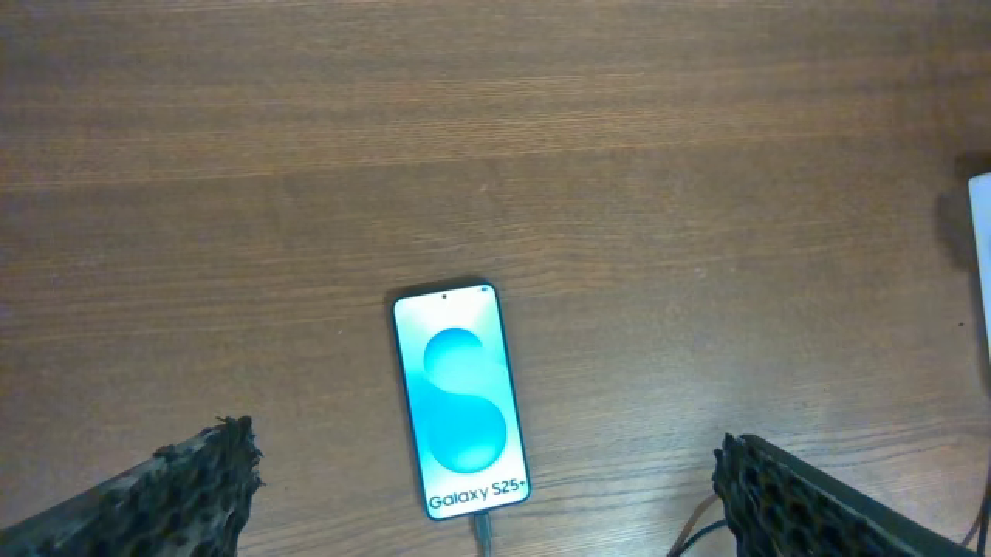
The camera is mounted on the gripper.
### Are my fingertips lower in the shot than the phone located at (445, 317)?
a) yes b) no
a

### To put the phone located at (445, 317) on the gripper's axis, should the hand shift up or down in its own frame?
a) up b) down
b

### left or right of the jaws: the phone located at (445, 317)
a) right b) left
b

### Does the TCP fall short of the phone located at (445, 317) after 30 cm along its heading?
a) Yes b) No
b

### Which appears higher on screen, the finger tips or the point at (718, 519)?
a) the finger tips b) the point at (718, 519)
a

